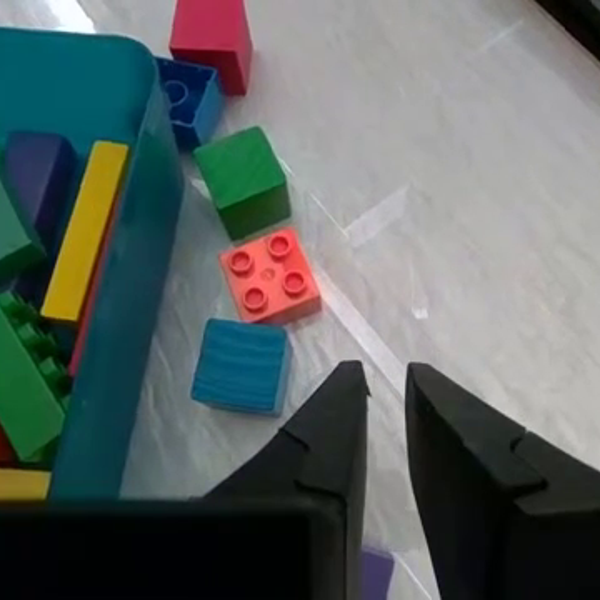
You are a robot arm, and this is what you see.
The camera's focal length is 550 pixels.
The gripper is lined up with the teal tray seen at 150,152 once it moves seven centimetres left and four centimetres up.
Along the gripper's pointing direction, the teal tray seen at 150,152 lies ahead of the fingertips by ten centimetres.
